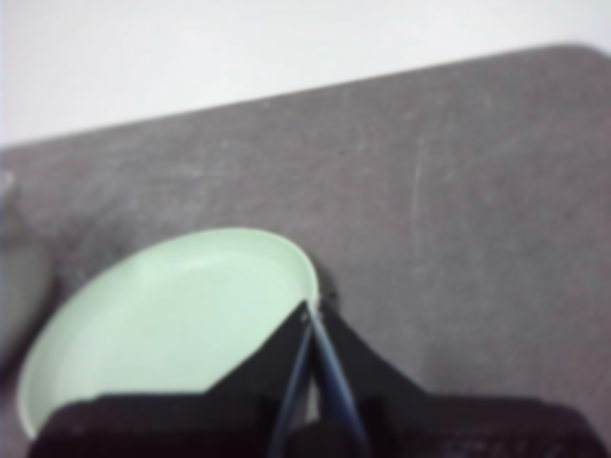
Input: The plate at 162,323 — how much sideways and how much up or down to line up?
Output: left: 111 millimetres; down: 110 millimetres
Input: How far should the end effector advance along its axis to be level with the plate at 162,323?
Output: 157 millimetres
